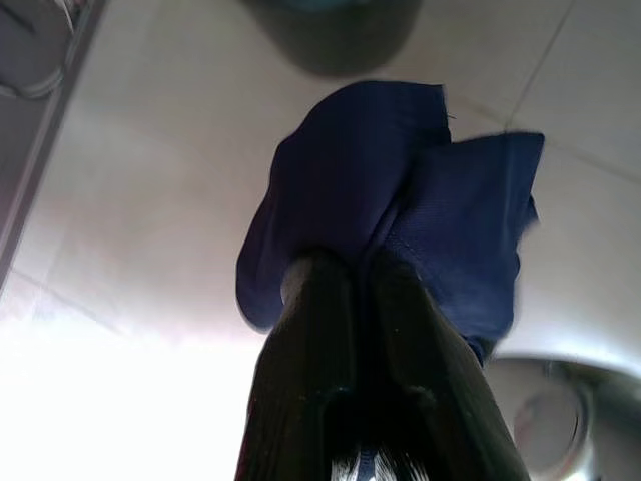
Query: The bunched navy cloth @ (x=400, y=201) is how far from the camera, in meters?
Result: The bunched navy cloth @ (x=400, y=201) appears at a camera distance of 0.102 m.
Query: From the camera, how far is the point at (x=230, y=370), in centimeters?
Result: The camera sees the point at (x=230, y=370) at a depth of 65.6 cm.
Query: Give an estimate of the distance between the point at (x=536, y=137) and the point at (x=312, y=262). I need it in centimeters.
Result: A straight line from the point at (x=536, y=137) to the point at (x=312, y=262) would be 9.5 cm long.
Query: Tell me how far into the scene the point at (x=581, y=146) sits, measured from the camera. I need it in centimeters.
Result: Along the camera's viewing axis, the point at (x=581, y=146) is 57.1 cm out.
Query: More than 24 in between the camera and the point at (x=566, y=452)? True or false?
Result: false
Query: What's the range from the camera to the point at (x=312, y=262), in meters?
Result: From the lens, the point at (x=312, y=262) is about 0.085 m away.
